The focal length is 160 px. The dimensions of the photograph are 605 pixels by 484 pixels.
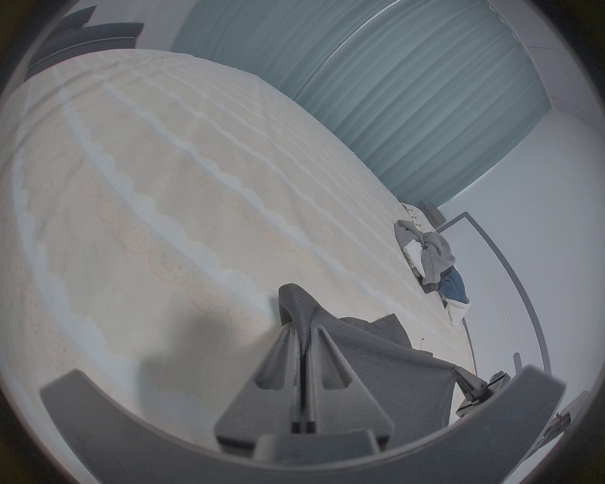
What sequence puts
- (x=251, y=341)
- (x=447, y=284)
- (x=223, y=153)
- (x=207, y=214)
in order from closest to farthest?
(x=251, y=341), (x=207, y=214), (x=223, y=153), (x=447, y=284)

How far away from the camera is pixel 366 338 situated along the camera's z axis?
0.122 metres

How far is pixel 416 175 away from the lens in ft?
4.093

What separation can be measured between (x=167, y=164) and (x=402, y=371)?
0.974 feet

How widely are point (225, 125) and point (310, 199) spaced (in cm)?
16.5

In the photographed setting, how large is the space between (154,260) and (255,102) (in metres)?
0.458

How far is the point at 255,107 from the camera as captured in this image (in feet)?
1.006

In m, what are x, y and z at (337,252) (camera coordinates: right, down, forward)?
(0.042, 0.012, 0.190)

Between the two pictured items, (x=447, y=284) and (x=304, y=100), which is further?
(x=304, y=100)

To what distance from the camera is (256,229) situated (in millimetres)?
132

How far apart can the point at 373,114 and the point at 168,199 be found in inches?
59.57

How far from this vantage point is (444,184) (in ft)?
3.964

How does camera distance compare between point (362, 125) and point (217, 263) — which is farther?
point (362, 125)

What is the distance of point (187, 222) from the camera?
97mm

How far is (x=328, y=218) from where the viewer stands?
22.0cm

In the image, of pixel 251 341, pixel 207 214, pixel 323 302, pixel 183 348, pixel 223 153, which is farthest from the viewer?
pixel 223 153

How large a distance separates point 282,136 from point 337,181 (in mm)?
151

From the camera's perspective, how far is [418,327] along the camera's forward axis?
237 mm

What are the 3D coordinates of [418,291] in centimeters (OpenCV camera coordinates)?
(28.2, 11.7, 33.2)

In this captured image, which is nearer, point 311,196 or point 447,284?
point 311,196

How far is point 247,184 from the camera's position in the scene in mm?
154

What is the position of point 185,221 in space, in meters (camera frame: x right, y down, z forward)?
(-0.079, -0.015, 0.097)

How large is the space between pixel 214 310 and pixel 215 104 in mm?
316
